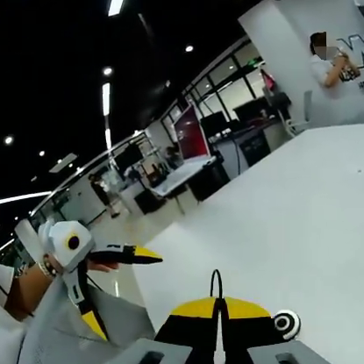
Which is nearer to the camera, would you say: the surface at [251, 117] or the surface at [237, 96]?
surface at [251, 117]
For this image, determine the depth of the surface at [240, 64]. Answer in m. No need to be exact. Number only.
2.6
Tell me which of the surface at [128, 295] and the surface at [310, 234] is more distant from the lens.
surface at [128, 295]
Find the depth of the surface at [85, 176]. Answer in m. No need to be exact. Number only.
4.4
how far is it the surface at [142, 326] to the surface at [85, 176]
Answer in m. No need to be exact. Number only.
4.9
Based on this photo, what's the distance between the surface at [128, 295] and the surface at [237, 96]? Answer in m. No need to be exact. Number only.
3.4
